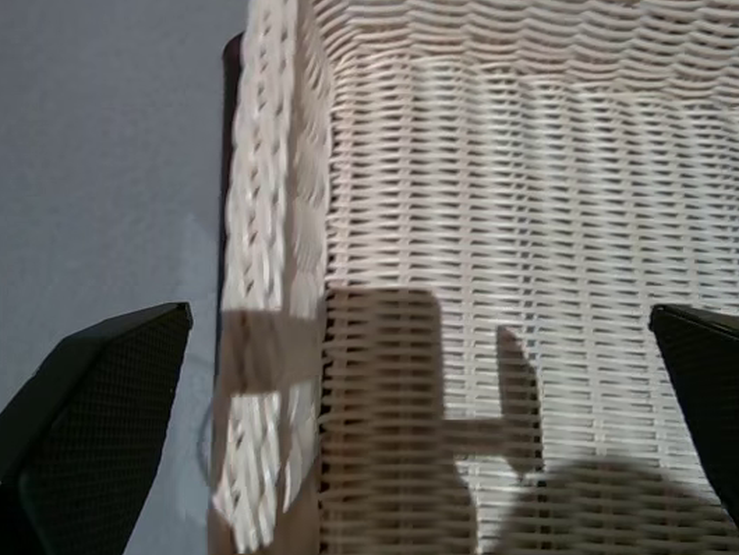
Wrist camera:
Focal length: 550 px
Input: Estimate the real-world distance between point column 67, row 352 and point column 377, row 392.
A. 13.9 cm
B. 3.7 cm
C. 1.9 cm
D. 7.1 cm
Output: A
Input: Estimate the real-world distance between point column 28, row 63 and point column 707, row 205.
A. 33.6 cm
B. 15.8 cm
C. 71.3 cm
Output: C
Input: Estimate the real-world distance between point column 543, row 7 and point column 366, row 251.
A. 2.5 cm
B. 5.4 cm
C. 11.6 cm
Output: C
